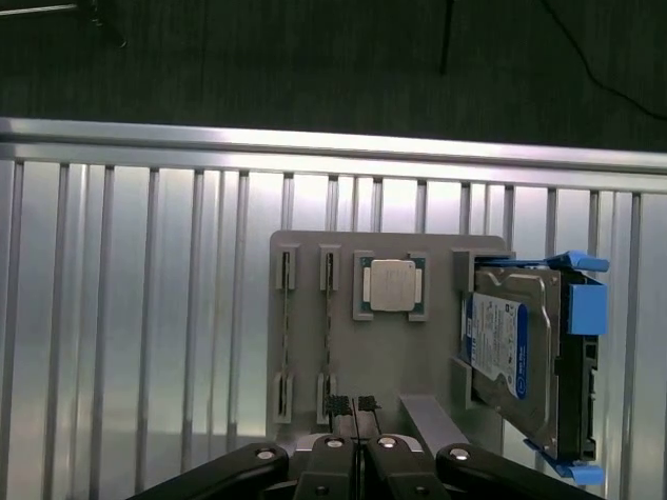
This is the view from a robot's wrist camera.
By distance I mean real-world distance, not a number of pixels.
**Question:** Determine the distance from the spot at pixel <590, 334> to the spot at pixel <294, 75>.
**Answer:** Somewhere around 117.8 cm.

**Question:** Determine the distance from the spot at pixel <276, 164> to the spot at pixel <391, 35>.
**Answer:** Somewhere around 106.7 cm.

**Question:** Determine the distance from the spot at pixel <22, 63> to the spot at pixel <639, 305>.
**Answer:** Somewhere around 155.2 cm.

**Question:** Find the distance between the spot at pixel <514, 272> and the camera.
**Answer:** Approximately 26.7 cm.

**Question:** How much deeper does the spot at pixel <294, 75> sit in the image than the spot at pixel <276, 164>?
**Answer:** The spot at pixel <294, 75> is 84.9 cm farther back.

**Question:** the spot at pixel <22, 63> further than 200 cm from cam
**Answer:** No.

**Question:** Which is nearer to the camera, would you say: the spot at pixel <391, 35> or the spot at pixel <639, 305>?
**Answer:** The spot at pixel <639, 305> is closest.

